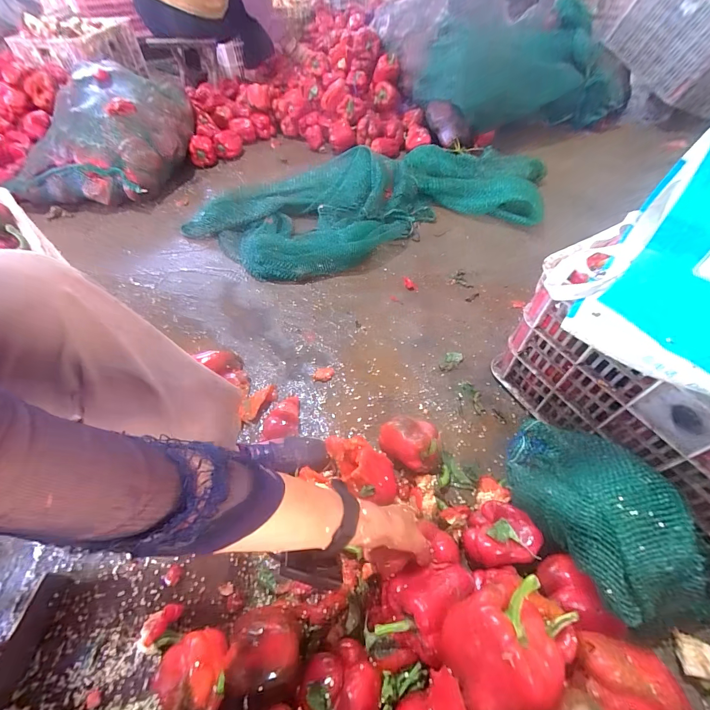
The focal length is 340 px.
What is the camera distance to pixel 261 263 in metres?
0.890

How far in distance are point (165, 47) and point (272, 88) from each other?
1.701 ft

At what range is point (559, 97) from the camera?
1.309m

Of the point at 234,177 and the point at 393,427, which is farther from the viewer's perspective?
the point at 234,177

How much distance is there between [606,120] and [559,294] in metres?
1.539

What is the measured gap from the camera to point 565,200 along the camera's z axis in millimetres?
1347

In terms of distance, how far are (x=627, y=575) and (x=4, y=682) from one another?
2.523 feet

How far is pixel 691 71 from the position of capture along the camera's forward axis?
4.192 feet

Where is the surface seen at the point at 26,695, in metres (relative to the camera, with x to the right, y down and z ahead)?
(-0.425, 0.441, 0.440)

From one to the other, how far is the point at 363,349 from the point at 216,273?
469mm

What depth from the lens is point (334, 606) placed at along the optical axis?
18.61 inches

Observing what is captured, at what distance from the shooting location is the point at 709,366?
33.8 centimetres

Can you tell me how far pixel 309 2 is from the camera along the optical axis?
196.9cm

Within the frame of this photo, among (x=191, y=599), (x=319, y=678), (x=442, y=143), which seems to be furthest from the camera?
(x=442, y=143)

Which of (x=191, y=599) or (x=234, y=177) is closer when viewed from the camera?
(x=191, y=599)

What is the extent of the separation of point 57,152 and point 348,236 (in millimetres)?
963

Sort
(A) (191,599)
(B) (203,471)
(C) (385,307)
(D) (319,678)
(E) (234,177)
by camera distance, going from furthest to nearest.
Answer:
1. (E) (234,177)
2. (C) (385,307)
3. (A) (191,599)
4. (D) (319,678)
5. (B) (203,471)

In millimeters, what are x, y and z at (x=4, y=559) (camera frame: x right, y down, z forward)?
(-551, 322, 535)

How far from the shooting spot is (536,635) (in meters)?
0.345

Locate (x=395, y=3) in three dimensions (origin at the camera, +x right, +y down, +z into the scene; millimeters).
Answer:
(159, -1382, 1337)

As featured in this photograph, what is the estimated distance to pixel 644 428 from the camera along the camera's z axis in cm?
48.8

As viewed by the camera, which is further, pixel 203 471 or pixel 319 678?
pixel 319 678

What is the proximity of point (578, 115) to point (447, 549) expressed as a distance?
1756mm
